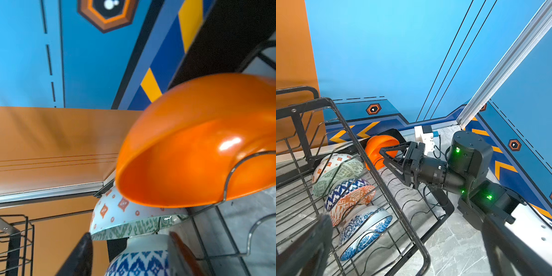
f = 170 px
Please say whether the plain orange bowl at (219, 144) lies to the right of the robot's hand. Yes.
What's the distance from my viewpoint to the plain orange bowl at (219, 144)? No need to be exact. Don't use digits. Five inches.
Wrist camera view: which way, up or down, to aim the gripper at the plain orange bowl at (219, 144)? Up.
